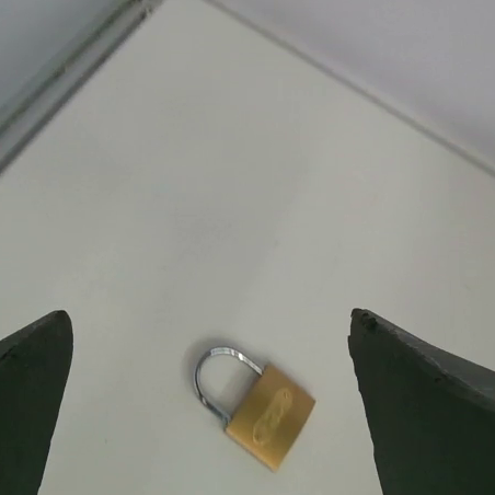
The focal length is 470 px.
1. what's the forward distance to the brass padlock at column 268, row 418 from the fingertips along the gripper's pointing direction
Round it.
Approx. 0.06m.
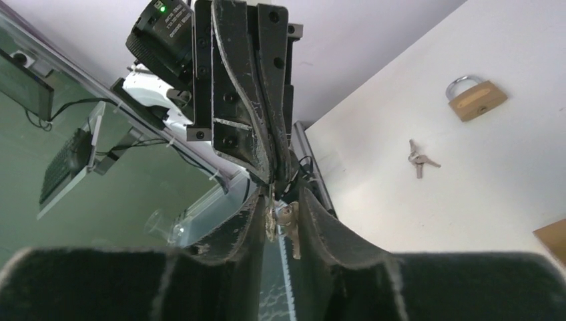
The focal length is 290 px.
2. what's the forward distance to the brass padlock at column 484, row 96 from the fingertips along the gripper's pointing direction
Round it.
Approx. 0.27m.
